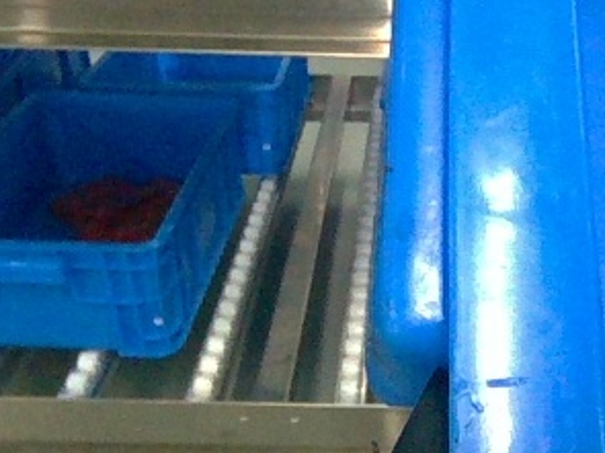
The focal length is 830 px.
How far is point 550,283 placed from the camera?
0.08 metres

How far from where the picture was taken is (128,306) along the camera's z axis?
1011 mm

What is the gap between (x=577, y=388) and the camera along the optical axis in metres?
0.08

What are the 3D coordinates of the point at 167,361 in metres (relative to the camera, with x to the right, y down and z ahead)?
(-0.172, 0.177, 1.129)

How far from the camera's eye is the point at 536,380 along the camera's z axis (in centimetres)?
7.6

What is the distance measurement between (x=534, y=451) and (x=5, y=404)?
1.02m

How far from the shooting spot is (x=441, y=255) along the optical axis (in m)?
0.09

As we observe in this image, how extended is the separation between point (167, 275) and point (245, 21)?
469 mm

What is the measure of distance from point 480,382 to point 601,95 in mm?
209

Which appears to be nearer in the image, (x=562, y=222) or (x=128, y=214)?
(x=562, y=222)

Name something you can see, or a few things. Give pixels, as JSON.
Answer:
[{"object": "small blue bin", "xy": [74, 214]}]

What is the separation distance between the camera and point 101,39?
2.055ft

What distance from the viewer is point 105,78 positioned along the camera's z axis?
138.6cm

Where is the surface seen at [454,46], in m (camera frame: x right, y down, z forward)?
(0.018, -0.021, 0.095)

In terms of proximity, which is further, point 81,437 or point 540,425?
point 81,437

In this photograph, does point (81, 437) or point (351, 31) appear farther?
point (81, 437)

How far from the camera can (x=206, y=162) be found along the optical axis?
3.755 ft
